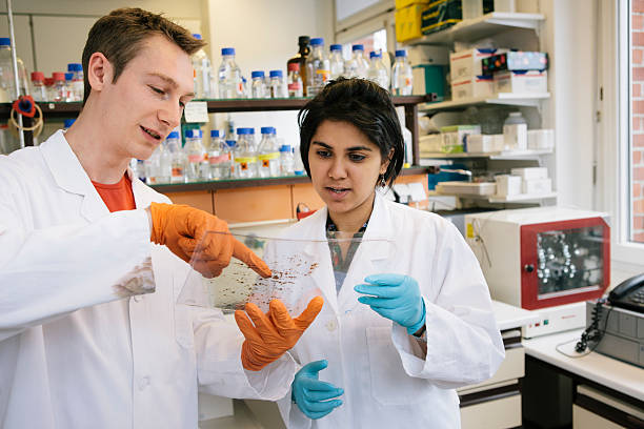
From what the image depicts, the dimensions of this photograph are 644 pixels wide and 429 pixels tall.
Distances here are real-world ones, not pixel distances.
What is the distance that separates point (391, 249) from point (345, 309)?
19cm

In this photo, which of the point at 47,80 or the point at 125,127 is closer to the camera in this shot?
the point at 125,127

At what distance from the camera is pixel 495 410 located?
229cm

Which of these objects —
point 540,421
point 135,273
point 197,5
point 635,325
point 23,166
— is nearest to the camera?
point 135,273

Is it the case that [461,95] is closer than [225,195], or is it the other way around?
[225,195]

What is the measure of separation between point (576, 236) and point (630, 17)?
1.27 metres

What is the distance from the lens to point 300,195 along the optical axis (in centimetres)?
263

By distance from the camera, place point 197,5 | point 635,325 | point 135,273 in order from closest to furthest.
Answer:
point 135,273 → point 635,325 → point 197,5

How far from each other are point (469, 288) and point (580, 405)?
1.21m

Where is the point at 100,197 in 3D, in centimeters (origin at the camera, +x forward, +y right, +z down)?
(124, -51, -4)

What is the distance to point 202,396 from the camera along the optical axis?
2.02 m

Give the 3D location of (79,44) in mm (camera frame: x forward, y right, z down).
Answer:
(5094, -2321, -1626)

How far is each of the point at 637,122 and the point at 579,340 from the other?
52.5 inches

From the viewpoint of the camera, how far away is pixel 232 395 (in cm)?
133

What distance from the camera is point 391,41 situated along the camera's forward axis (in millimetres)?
4680

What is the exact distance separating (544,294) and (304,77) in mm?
1559

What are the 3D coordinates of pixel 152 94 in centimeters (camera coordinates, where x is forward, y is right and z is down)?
(117, -38, -27)

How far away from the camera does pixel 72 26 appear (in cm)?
503

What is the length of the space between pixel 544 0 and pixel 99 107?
2.77 m

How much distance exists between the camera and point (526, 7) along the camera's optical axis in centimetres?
322

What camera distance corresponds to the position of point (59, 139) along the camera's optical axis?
1.22 m

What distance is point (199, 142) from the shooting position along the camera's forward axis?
2.35 m

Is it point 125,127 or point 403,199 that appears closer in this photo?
point 125,127
